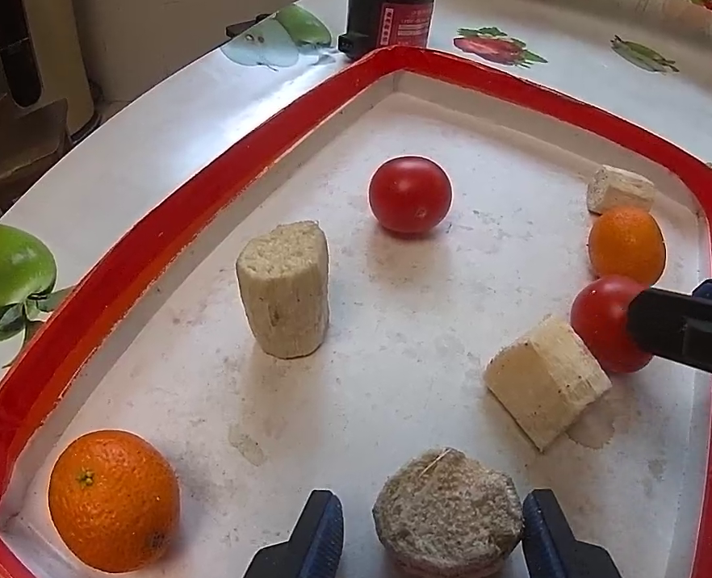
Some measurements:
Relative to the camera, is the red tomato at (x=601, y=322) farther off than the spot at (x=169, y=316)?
nope
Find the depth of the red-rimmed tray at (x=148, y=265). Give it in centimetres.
It's about 16.5 cm away.
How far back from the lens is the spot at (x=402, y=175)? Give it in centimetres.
About 18.3 cm from the camera.
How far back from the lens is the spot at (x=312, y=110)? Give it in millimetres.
224 mm or so.
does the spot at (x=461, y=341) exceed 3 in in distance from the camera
yep
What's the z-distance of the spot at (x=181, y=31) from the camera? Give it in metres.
Maybe 1.541 m.
